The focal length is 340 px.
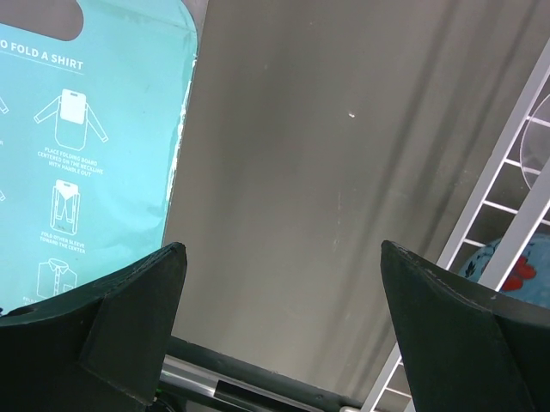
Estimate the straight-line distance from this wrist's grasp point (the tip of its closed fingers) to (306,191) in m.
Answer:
0.108

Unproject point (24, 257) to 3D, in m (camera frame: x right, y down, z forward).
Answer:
(-0.224, 0.045, 0.292)

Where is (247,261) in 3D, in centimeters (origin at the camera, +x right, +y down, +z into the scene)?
(-2.5, 4.4, 27.1)

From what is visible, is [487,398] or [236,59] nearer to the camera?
[487,398]

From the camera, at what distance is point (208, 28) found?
229 mm

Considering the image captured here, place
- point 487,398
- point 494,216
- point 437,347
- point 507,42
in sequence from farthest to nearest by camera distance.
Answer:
1. point 494,216
2. point 507,42
3. point 437,347
4. point 487,398

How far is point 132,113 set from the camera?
249 millimetres

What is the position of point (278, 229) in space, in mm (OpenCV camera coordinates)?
(0, 18, 261)

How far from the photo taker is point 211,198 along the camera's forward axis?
10.25 inches

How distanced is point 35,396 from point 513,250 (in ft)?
0.578

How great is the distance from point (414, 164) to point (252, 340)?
195 mm

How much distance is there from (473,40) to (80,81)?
275 mm

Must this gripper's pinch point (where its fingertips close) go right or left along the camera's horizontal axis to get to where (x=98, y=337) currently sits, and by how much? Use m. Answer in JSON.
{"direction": "left", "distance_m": 0.045}

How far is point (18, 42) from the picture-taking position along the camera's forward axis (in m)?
0.245

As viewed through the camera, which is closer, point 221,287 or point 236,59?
point 236,59

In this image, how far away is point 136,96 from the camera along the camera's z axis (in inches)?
9.67

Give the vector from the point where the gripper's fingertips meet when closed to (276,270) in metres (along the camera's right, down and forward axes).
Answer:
(-0.003, 0.033, 0.121)

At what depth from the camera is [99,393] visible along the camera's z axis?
0.082 m

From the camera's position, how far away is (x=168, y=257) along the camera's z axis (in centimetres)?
12.9

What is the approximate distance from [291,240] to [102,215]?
156 mm

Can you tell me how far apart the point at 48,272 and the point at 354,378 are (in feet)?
0.932

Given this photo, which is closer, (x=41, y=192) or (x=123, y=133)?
(x=123, y=133)

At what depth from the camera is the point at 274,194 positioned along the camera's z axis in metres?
0.254

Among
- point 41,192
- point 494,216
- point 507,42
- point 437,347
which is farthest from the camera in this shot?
point 41,192

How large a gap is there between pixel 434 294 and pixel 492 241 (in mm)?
188

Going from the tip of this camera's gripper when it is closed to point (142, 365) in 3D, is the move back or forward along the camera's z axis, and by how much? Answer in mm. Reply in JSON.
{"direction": "back", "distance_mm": 44}

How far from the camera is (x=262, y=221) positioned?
0.855ft
